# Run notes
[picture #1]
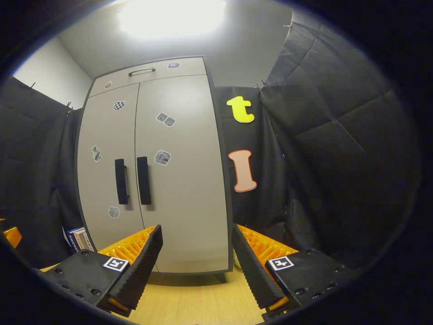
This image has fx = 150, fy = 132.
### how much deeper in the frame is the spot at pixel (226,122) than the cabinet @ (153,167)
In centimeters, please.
roughly 73.7 cm

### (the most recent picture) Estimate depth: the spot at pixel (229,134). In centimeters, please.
roughly 112.1 cm

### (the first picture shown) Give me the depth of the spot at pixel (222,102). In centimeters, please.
roughly 112.7 cm

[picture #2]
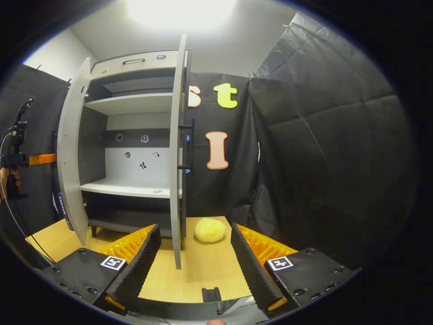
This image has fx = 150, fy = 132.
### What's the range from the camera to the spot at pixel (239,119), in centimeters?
roughly 114.3 cm

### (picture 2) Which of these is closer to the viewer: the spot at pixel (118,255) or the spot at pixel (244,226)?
the spot at pixel (118,255)

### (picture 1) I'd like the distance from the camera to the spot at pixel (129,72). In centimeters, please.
roughly 41.8 cm

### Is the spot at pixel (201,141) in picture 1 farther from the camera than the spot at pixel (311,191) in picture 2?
no

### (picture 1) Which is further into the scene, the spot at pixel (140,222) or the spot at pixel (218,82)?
the spot at pixel (218,82)

